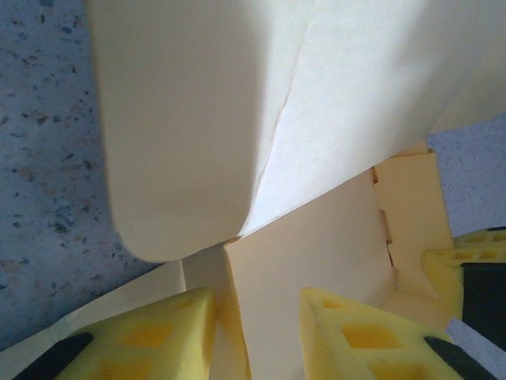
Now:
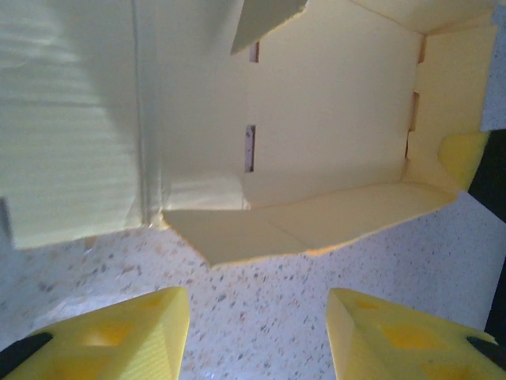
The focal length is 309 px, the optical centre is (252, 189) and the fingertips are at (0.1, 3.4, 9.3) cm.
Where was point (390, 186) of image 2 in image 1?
[389, 300]
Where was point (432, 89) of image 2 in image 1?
[394, 205]
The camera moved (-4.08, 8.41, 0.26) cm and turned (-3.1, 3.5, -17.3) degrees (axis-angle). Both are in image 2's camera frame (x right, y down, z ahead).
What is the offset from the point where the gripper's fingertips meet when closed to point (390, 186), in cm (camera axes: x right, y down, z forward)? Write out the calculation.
Same point in image 1: (389, 300)
Lens distortion: small
Corrected for the turn = (389, 300) rotated by (3.1, -3.5, 17.3) degrees = (330, 311)
Shift in y = 311 − 186 = 125 px
Pixels from centre = 311 − 189 = 122 px
Depth = (focal length × move down − pixels from centre × move ahead) ÷ shift = (309 × 8.41 − 122 × 0.26) ÷ 125 = (2598.69 − 31.72) ÷ 125 = 2566.97 ÷ 125 = 20.5 cm
Right of the camera = (x − centre x) × depth ÷ focal length = (390 − 252) × 20.5 ÷ 309 = 9.2 cm
Down from the camera = (y − centre y) × depth ÷ focal length = (186 − 189) × 20.5 ÷ 309 = -0.2 cm
Offset = (right, down, depth) − fingertips = (9.2, -0.2, 20.5) − (0.1, 3.4, 9.3) = (9.1, -3.6, 11.2) cm
Would the fingertips close on that exact spot? no
